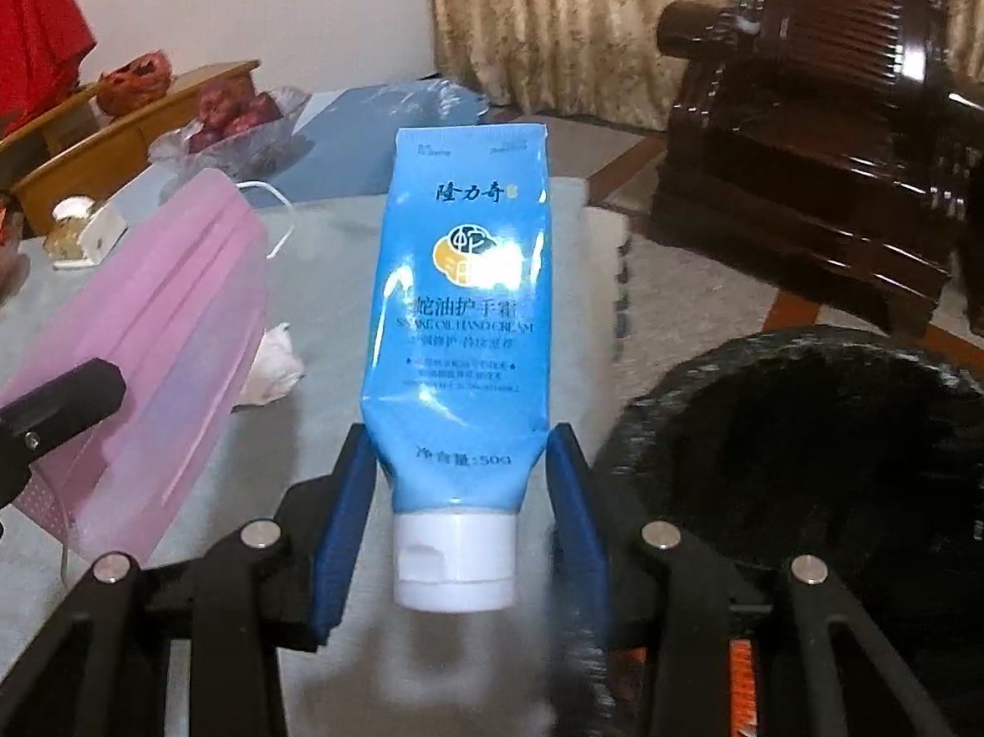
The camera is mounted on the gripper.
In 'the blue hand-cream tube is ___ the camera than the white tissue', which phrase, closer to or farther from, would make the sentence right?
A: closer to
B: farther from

A: closer to

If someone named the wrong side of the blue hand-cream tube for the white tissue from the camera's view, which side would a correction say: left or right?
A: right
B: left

B: left

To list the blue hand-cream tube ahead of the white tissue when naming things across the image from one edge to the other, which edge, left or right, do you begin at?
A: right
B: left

A: right

